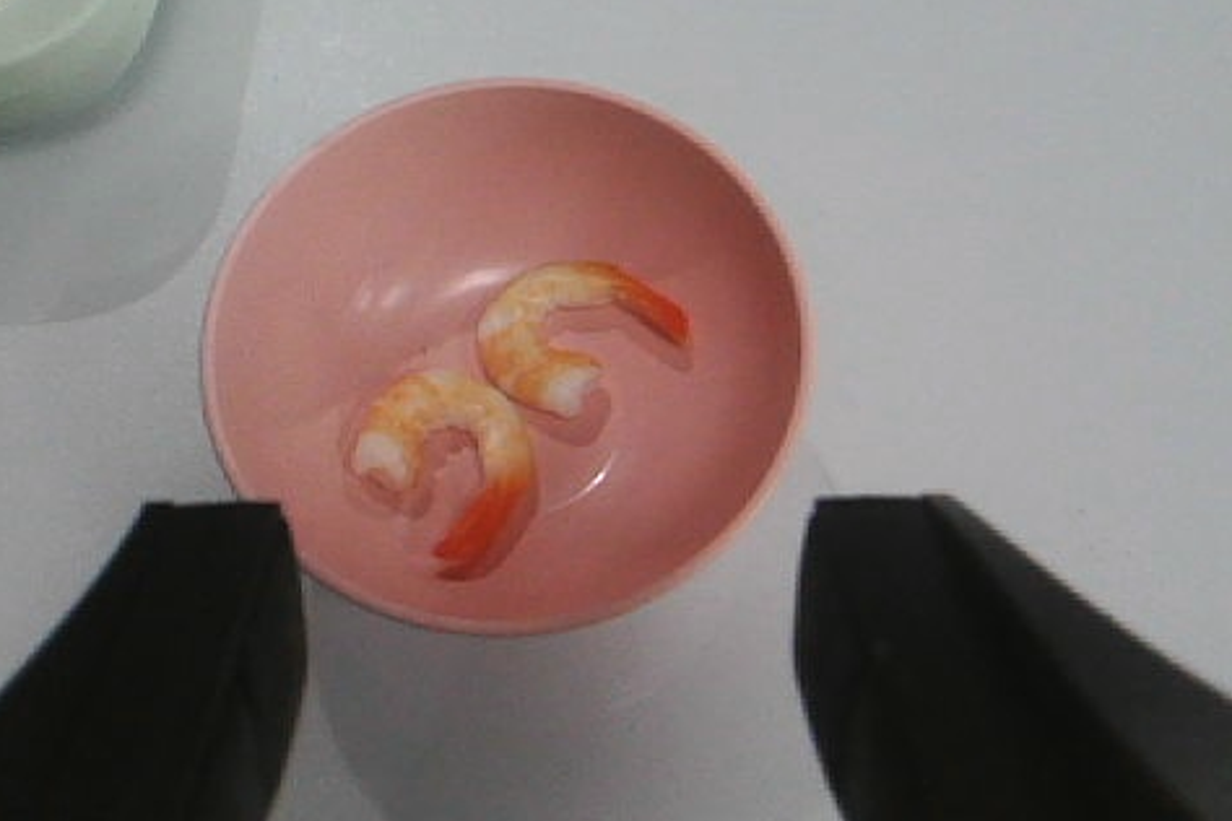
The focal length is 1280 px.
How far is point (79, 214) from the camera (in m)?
0.377
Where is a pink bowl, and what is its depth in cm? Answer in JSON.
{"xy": [357, 281], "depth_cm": 33.4}
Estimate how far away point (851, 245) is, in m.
0.364
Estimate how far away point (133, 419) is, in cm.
34.6
